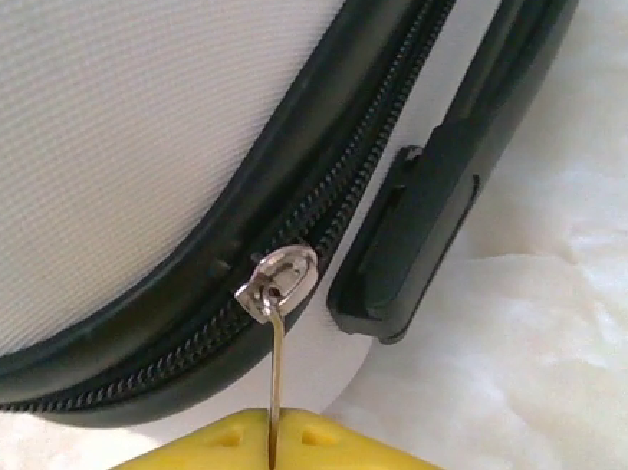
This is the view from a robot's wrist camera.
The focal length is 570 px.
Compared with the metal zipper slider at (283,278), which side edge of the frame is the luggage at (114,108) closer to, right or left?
left
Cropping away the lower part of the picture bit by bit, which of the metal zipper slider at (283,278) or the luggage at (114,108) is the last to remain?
the luggage
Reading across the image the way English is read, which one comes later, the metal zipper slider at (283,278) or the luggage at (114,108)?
the metal zipper slider
